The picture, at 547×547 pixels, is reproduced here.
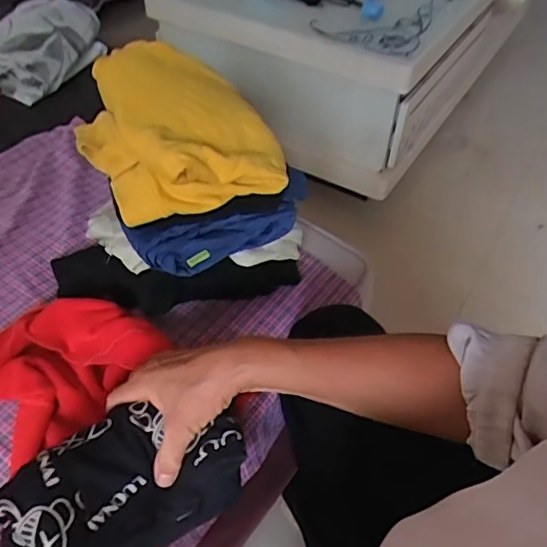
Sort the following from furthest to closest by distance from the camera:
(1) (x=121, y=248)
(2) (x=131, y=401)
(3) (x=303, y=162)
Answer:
(3) (x=303, y=162) > (1) (x=121, y=248) > (2) (x=131, y=401)

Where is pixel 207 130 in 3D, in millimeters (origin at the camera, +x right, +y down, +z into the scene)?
(-68, -146, 545)

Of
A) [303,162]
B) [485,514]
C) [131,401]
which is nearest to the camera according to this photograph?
[485,514]

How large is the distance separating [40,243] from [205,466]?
41.6 centimetres

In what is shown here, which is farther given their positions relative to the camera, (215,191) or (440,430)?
(215,191)

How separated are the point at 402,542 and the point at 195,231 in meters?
0.369

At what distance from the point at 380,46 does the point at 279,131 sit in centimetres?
42.8

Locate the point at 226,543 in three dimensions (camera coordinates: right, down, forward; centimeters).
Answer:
(-6.4, 37.3, 73.8)

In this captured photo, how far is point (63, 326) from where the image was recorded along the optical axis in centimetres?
56.2

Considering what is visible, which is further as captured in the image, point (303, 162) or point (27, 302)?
point (303, 162)

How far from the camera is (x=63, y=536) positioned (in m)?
0.373

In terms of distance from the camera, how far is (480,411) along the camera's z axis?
369 mm

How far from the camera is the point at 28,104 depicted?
100.2cm

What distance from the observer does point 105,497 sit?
1.344 ft

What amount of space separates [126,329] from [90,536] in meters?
0.212

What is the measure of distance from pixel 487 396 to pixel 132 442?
0.277m

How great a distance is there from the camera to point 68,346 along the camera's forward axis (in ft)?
1.829

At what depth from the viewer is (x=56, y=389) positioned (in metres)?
0.532

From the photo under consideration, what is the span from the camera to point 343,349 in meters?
0.415

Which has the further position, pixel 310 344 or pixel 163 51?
pixel 163 51

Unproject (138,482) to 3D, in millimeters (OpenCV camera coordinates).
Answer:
(-109, 168, 431)

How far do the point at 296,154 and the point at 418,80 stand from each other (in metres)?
0.506

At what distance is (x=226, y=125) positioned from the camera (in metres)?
0.557
